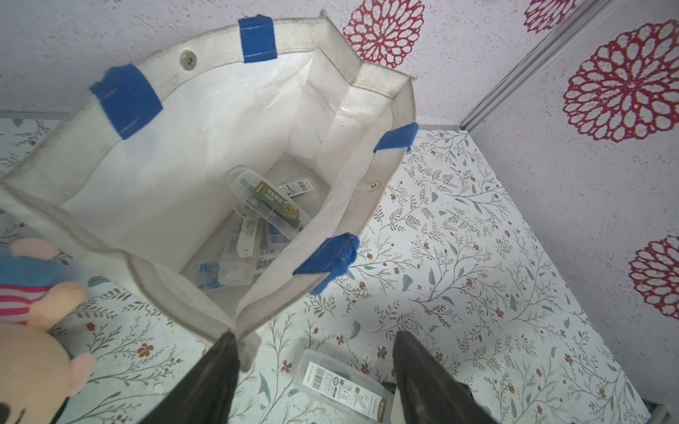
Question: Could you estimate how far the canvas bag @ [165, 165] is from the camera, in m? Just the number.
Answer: 0.219

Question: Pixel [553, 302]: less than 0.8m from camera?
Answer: yep

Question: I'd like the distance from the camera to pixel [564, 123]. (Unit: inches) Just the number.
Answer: 23.2

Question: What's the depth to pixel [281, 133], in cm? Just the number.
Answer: 38.2

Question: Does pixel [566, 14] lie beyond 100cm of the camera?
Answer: nope

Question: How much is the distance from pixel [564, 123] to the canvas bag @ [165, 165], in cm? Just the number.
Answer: 84.9

